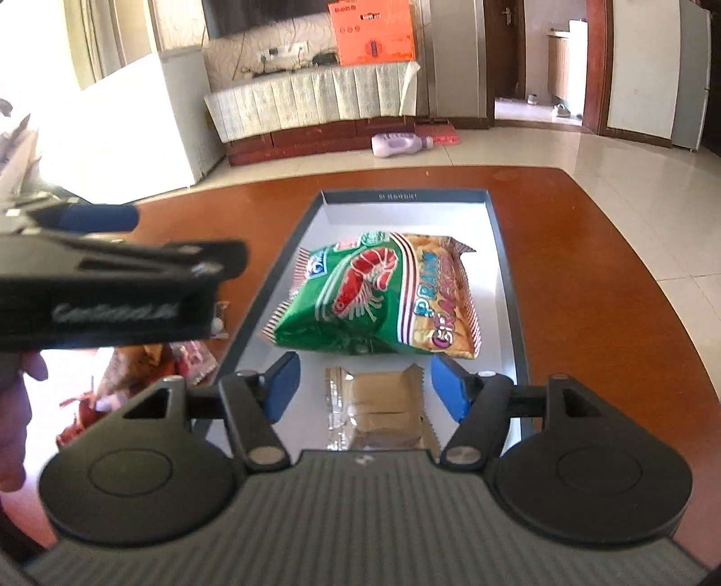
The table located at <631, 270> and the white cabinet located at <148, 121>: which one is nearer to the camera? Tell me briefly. The table is nearer.
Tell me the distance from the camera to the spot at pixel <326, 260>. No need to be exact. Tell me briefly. It's about 192 mm away.
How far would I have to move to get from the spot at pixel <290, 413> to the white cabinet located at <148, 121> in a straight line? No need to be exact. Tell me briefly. Close to 1984 mm.
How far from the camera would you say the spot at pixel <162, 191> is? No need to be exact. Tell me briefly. 1779 mm or so.
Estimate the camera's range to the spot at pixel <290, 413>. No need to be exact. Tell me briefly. The spot at pixel <290, 413> sits about 194 mm away.
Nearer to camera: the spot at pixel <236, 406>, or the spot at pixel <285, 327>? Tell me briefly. The spot at pixel <236, 406> is nearer the lens.
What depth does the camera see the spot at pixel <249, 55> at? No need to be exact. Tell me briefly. 1771 mm.
